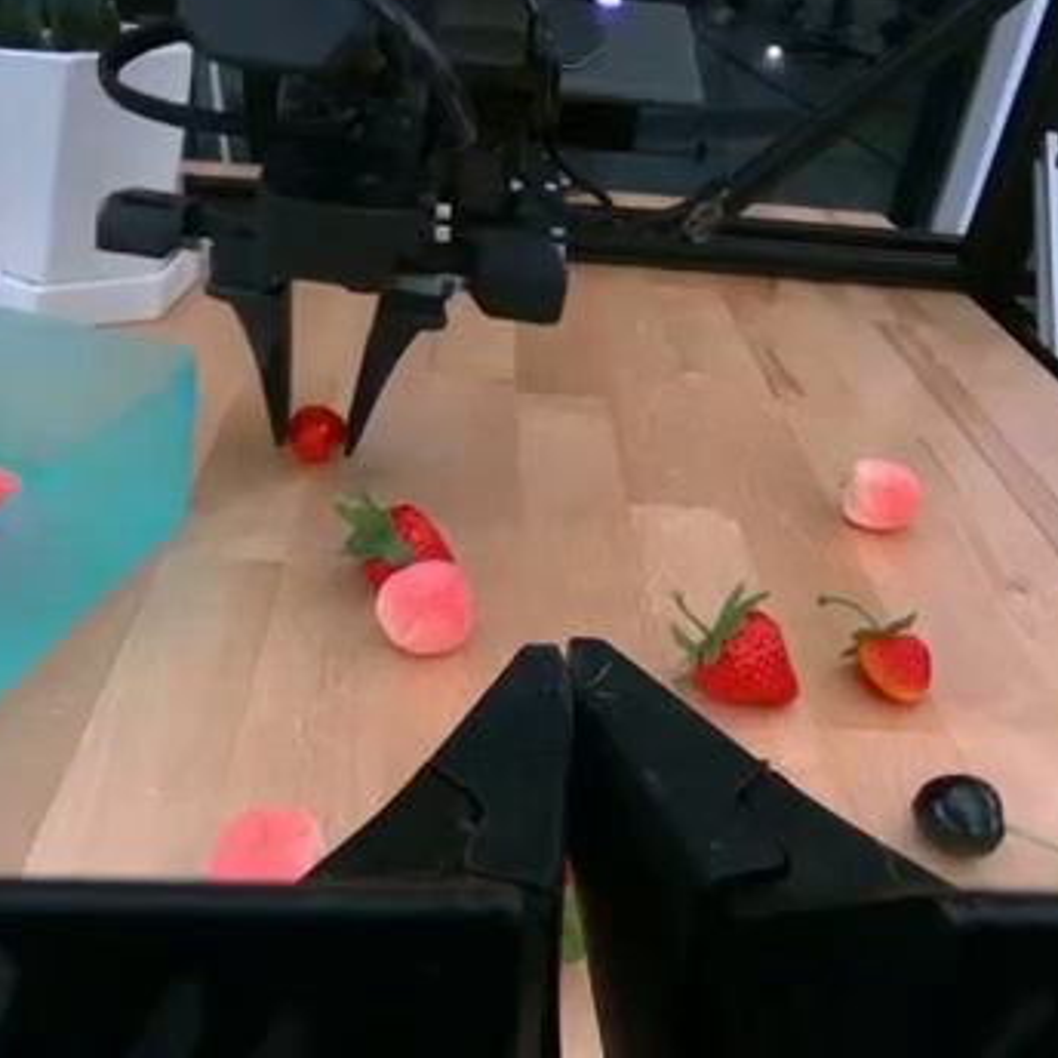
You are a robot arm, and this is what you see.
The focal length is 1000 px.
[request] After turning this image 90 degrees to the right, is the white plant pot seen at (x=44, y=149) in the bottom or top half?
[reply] top
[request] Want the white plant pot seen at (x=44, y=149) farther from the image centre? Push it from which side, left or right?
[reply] right
